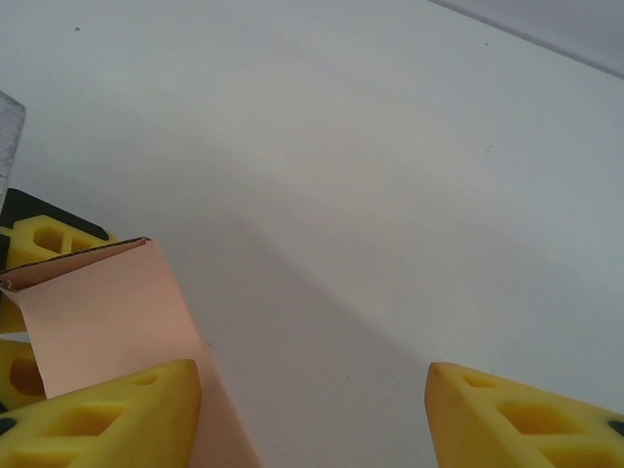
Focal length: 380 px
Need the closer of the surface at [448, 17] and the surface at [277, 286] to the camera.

The surface at [277, 286].

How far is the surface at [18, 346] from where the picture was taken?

About 11.0 cm.

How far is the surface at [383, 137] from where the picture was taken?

About 28.5 cm.

